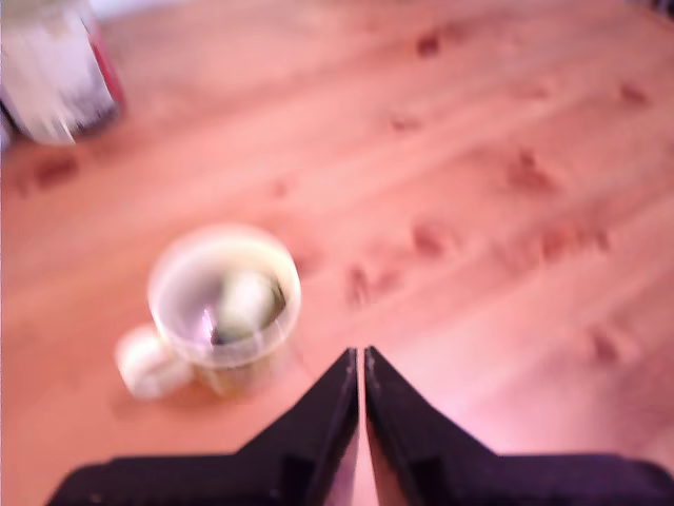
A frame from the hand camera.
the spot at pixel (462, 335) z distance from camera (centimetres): 34.5
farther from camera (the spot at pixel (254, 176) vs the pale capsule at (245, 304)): spot at pixel (254, 176)
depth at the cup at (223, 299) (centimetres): 29.4
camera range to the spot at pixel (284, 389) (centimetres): 31.6
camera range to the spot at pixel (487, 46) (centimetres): 55.6
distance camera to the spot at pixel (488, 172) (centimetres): 44.1
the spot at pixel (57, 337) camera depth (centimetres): 32.8
